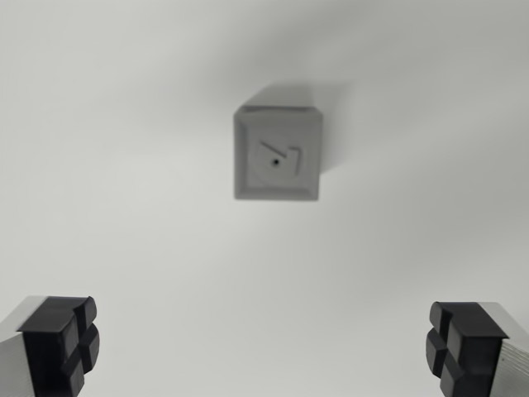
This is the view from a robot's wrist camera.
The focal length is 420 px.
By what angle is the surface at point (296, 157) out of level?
6 degrees
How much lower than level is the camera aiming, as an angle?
73 degrees
